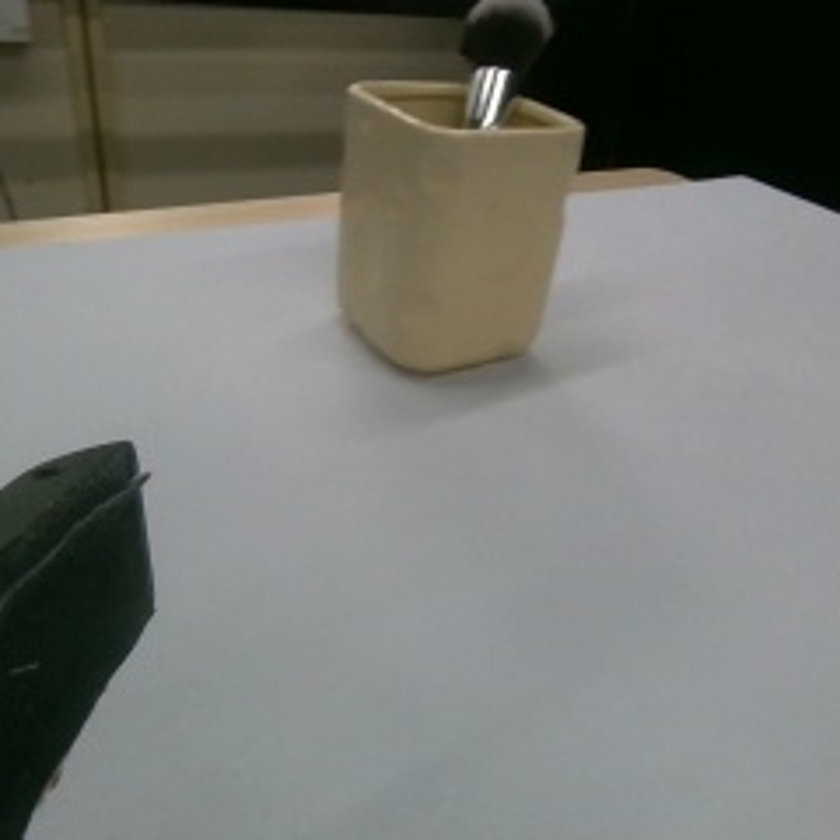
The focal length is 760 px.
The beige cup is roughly 0.095 meters across.
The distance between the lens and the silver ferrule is 0.336 meters.
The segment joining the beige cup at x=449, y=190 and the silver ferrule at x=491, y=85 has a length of 0.080 meters.
